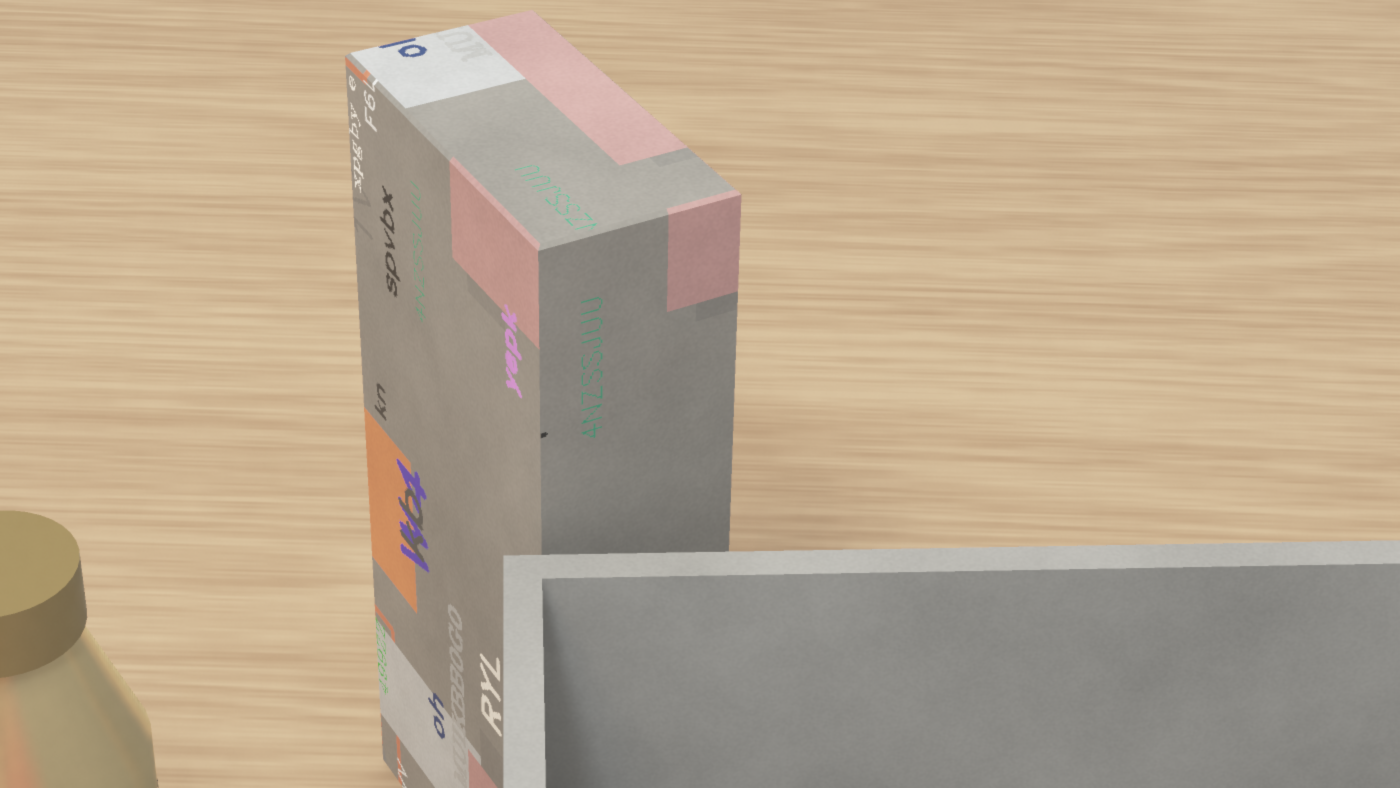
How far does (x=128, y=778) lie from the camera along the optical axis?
19.81 inches

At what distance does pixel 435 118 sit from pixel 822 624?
4.60 inches

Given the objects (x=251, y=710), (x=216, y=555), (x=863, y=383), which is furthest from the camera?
(x=863, y=383)

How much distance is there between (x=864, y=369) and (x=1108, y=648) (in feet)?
0.863

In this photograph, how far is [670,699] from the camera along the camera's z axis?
531 mm

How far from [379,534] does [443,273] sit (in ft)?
0.306

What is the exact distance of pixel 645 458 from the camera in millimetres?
530

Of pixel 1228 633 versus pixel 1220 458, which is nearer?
pixel 1228 633

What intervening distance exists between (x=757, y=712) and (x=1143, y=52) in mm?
464

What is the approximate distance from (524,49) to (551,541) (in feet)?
0.315

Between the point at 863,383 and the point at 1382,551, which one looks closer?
the point at 1382,551

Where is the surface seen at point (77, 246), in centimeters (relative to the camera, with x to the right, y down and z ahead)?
(-18.0, -4.3, 82.9)

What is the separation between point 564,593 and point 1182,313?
0.343m

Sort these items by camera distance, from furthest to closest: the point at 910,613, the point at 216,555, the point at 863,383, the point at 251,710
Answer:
the point at 863,383, the point at 216,555, the point at 251,710, the point at 910,613

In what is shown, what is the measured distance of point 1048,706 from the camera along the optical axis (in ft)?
1.763

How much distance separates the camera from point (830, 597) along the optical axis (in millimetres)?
520

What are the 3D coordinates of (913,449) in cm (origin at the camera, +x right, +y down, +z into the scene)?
(5.6, 1.5, 75.5)

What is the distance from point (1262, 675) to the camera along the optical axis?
0.536 m

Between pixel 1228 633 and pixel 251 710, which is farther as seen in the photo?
pixel 251 710

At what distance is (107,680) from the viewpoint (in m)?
0.503

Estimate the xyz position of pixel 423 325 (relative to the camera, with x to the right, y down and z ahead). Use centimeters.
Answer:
(-5.3, -1.3, 55.0)

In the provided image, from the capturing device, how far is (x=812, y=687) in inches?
20.92

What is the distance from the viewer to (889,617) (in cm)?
52.3
